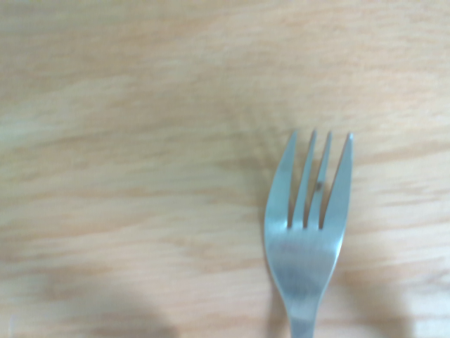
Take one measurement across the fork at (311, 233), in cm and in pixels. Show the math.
Physical size ≈ 2.8 cm
Opposite edges: (264, 227), (342, 238)
Size in pixels = √((342 − 264)² + (238 − 227)²) = 79 px
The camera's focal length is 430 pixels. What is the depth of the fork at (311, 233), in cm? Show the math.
Distance from the camera = focal length × physical size / size in pixels = 430 × 2.8 / 79 = 15.2 cm
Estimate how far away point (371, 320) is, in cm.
15.8
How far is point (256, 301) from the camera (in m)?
0.157
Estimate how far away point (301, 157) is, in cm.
15.6
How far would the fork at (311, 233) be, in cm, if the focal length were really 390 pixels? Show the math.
Distance from the camera = focal length × physical size / size in pixels = 390 × 2.8 / 79 = 13.8 cm
